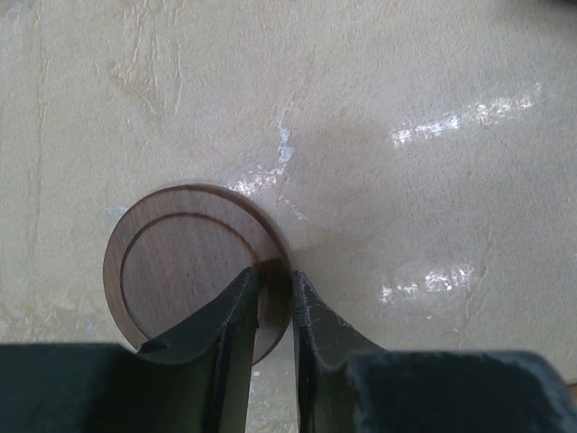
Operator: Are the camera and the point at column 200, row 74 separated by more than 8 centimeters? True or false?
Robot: true
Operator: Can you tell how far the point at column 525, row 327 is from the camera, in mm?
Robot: 142 millimeters from the camera.
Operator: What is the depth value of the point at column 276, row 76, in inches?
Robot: It's about 5.6 inches away.
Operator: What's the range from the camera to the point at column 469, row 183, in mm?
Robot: Estimated at 137 millimeters.
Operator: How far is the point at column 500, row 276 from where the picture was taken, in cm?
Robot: The depth is 14.1 centimeters.
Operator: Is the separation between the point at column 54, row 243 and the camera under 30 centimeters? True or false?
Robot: true
